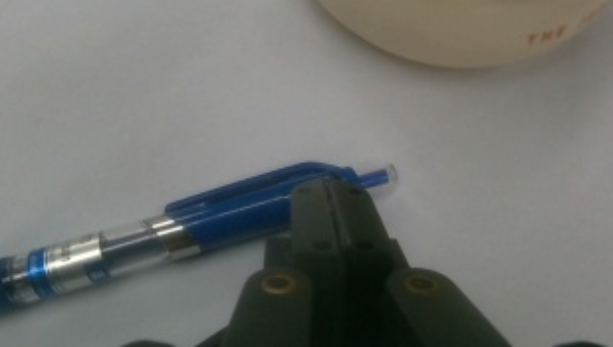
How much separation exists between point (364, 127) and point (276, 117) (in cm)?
2.6

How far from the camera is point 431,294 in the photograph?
0.223ft

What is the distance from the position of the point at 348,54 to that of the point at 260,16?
0.031 meters

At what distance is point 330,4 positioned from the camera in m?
0.129

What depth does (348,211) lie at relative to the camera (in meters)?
0.086

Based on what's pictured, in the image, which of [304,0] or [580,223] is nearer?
[580,223]

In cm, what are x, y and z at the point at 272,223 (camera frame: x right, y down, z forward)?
(-0.8, 1.1, 9.7)

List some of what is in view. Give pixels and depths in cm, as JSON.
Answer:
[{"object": "blue pen", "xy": [110, 248], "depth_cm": 10.3}, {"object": "cup", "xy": [469, 10], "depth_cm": 11.2}]

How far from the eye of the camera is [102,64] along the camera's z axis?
0.128m

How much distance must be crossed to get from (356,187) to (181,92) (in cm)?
6.4

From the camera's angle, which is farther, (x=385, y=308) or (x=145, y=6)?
(x=145, y=6)

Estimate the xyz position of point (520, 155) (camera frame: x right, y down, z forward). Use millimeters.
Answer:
(62, -5, 129)

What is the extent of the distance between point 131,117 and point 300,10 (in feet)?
0.212

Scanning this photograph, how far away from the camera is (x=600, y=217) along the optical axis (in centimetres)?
12.3

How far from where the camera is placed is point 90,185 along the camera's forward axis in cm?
11.3

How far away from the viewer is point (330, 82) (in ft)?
0.436

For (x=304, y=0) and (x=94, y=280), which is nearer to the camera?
(x=94, y=280)

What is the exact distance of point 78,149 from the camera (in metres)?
0.117
